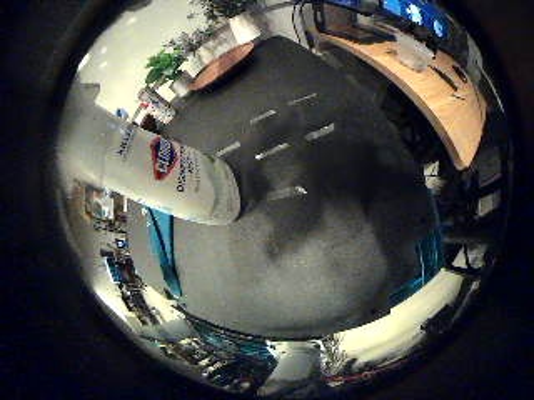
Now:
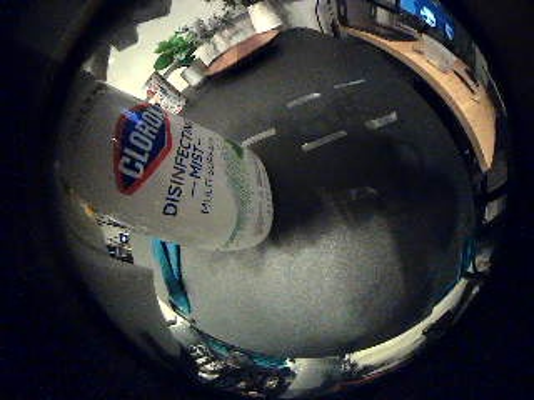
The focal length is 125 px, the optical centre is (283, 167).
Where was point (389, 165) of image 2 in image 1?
[327, 166]
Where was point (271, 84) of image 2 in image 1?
[244, 99]
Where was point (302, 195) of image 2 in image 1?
[260, 190]
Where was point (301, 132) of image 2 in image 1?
[262, 143]
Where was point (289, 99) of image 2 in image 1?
[256, 114]
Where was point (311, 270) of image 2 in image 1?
[267, 246]
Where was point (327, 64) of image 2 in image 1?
[292, 77]
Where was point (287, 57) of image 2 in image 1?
[261, 71]
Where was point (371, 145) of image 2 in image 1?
[313, 151]
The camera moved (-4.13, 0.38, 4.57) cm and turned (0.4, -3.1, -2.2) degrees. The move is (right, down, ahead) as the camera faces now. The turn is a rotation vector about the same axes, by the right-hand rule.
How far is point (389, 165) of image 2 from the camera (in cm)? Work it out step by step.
Same point in image 1: (327, 166)
Lens distortion: too large to triangulate
Depth ≈ 9.7 cm
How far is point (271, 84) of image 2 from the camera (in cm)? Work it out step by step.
Same point in image 1: (244, 99)
Lens distortion: too large to triangulate
Depth ≈ 19.5 cm
